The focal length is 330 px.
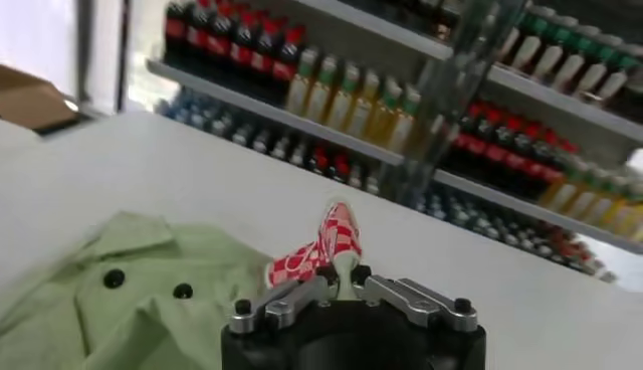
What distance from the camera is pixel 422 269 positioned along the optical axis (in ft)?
1.44

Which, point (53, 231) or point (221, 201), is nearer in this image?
point (53, 231)

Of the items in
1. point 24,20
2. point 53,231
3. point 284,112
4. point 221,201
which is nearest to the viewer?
point 53,231

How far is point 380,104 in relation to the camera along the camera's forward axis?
103.1cm

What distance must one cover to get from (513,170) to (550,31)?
1.381 ft

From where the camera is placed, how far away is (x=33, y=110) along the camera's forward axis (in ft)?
5.07

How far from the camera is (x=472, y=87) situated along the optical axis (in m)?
0.88

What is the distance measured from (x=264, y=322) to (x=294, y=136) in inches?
43.01

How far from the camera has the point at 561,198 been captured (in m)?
1.12

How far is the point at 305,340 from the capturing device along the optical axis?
0.15 m

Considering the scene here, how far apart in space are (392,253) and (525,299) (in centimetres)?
21.4

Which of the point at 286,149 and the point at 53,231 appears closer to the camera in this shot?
the point at 53,231

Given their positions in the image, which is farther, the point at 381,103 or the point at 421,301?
the point at 381,103

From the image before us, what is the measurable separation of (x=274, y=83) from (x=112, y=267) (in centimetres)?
86.3

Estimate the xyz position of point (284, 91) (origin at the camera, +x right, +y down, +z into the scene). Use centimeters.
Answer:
(-12.7, -30.4, 104.7)

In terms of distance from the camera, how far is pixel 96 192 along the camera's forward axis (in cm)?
34.6

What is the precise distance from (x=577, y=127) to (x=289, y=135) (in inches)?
43.11

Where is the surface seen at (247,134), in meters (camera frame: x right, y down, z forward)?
(-0.268, -0.187, 1.148)

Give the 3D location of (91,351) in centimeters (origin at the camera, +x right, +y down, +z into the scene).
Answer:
(-15.9, 11.1, 22.3)

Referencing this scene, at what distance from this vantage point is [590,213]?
44.94 inches

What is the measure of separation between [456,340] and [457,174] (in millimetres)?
1009

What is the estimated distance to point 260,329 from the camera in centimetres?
15.6

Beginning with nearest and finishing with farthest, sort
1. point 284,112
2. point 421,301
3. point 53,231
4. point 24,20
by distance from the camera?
point 421,301
point 53,231
point 284,112
point 24,20
